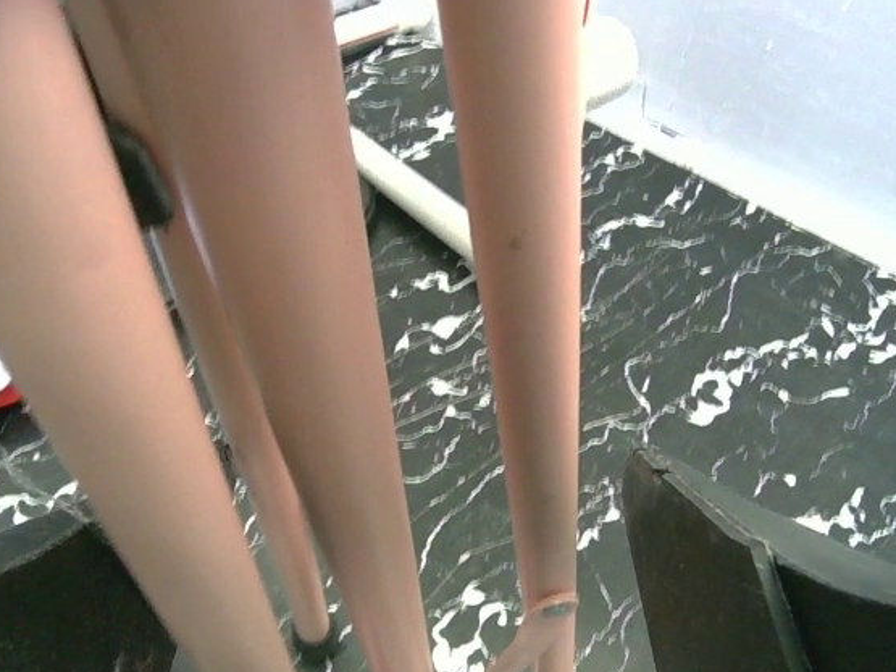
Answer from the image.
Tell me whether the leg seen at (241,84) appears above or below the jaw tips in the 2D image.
above
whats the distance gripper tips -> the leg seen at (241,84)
approx. 97 millimetres
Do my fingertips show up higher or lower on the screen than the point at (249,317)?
lower
